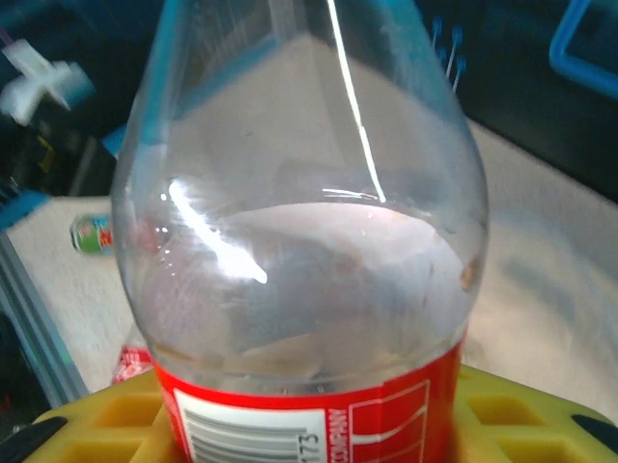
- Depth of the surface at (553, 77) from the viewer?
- 487 mm, roughly.
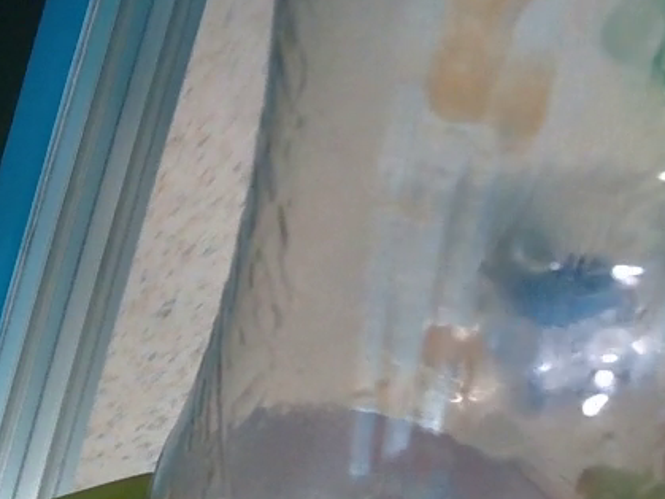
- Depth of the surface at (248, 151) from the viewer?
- 283 mm, roughly.
